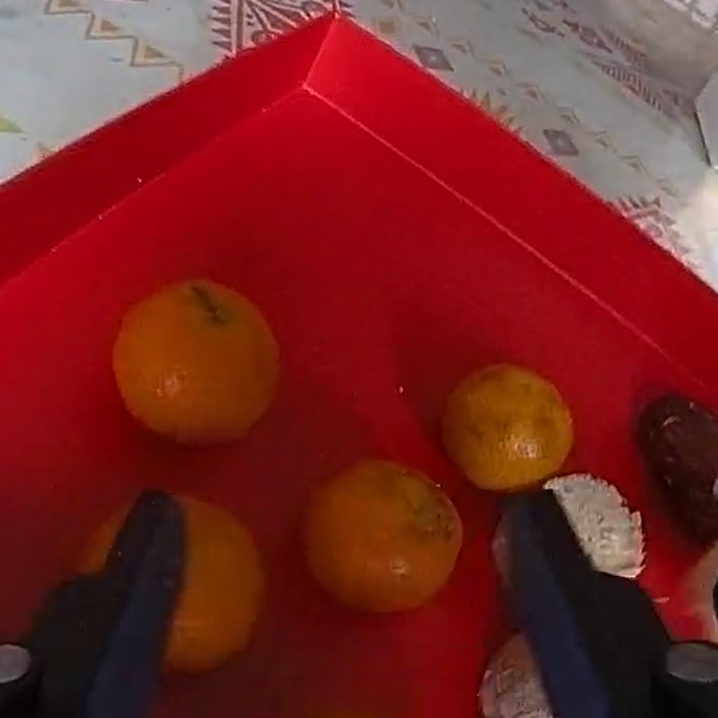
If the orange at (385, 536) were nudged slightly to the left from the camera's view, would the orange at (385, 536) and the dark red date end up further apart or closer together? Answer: further apart
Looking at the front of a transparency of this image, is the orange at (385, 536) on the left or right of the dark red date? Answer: left
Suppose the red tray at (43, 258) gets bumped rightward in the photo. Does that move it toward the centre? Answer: yes
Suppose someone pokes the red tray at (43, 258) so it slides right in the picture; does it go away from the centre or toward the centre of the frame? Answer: toward the centre
